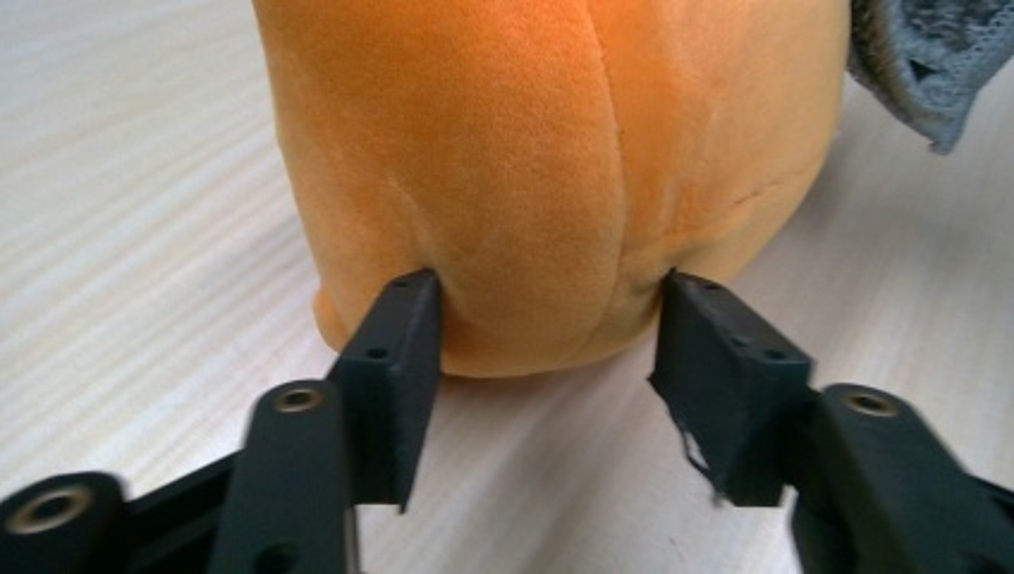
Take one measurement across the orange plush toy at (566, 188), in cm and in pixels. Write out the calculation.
Actual size ≈ 11.6 cm
Opposite edges: (292, 188), (809, 188)
Apparent size = 809 − 292 = 517 px
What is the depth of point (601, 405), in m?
0.14
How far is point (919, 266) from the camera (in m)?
0.17
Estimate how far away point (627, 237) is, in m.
0.09
